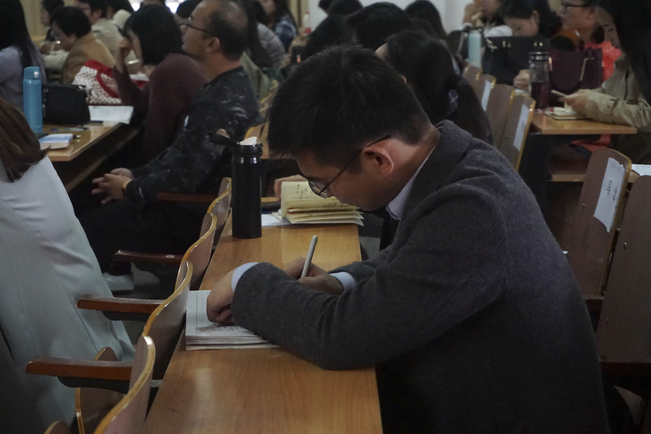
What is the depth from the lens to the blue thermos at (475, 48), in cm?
712.9
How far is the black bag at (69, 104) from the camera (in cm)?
573.6
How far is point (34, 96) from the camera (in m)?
5.345
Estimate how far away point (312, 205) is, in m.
3.383
